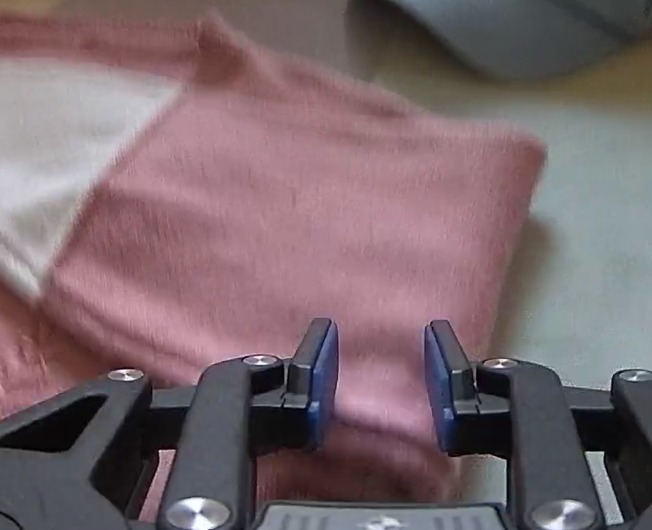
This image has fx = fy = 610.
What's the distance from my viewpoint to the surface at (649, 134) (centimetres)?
27.2 centimetres
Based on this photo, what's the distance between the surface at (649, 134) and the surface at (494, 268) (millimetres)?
135 millimetres
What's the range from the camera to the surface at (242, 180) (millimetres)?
247 millimetres
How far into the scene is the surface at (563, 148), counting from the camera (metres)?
0.267 metres
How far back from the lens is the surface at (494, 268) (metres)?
0.210 metres
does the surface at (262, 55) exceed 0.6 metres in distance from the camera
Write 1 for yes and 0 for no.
0
